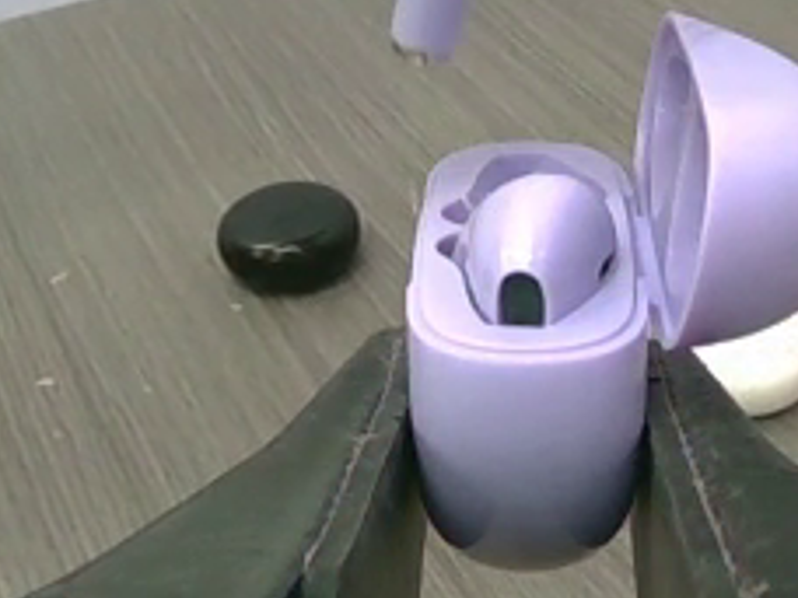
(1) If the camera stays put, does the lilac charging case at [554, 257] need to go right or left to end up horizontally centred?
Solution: Left
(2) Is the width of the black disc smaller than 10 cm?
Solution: Yes
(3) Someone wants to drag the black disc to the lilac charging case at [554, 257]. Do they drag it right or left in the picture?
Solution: Right
